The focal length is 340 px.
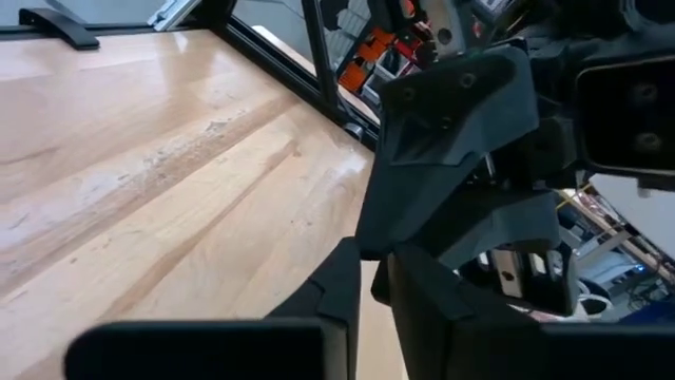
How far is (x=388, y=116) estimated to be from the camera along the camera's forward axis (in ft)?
0.443

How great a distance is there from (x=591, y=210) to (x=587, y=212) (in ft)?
0.091

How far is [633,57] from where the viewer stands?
0.113 meters

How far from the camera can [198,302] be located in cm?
22.0

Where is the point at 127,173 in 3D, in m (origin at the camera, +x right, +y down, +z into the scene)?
(-0.162, -0.014, 0.259)

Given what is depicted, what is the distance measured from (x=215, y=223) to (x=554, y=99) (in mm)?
240

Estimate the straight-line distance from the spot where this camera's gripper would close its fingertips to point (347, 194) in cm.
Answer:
31.3

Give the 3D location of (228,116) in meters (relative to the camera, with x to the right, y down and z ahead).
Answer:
(-0.128, -0.087, 0.393)

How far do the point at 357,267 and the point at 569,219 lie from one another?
3.262 meters

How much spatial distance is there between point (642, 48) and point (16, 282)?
293 mm

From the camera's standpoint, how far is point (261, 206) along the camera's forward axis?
318mm

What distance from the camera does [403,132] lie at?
0.129m

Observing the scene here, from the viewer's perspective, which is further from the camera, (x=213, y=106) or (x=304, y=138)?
(x=304, y=138)

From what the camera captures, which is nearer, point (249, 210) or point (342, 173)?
point (249, 210)

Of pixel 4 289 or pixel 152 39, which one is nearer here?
pixel 4 289

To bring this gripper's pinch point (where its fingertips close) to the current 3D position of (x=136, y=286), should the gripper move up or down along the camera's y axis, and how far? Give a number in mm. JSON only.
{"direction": "down", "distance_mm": 39}

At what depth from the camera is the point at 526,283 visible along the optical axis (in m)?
0.157

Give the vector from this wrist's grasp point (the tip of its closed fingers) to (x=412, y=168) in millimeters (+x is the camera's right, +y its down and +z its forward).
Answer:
(15, -26, 7)

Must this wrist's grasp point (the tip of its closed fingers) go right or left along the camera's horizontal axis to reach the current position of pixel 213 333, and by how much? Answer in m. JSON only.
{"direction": "left", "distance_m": 0.023}

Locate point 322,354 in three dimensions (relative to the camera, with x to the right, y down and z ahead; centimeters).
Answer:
(-0.2, 1.7, 3.5)

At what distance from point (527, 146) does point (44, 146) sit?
11.78 inches

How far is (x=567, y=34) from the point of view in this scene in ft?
0.471

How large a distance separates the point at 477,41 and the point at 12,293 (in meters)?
0.250

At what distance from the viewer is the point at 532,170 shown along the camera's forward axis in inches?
5.56

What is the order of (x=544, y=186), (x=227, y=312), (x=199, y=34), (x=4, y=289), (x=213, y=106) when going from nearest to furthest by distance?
(x=544, y=186), (x=4, y=289), (x=227, y=312), (x=213, y=106), (x=199, y=34)

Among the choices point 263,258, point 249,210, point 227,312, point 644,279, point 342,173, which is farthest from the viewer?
point 644,279

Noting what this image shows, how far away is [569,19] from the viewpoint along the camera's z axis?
0.145 meters
